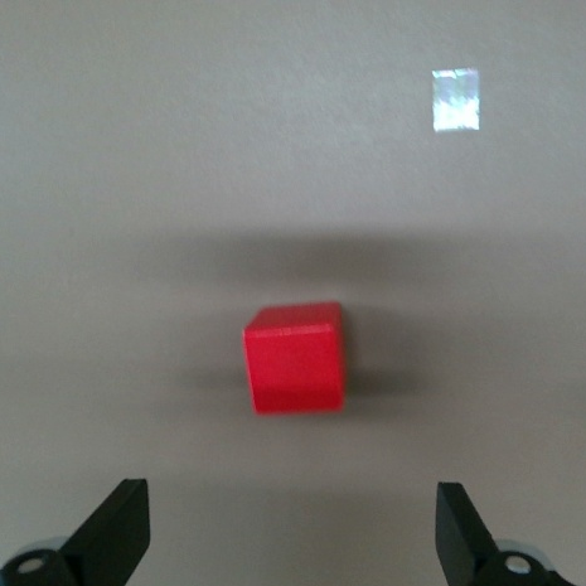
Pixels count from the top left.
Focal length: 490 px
The sideways correction needed to align the end effector with the red block is 7 mm to the left.
The gripper's remaining advance to be level with the red block is 83 mm.
